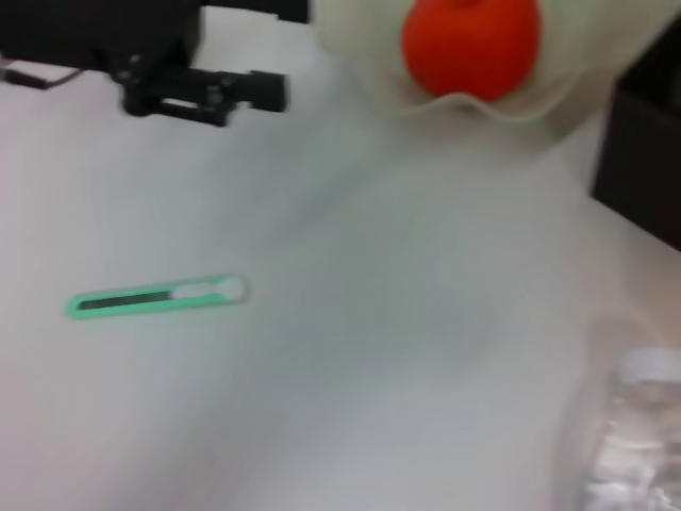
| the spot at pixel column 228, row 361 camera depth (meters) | 0.398 |
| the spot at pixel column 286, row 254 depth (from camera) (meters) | 0.415 |
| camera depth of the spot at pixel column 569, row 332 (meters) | 0.355 |
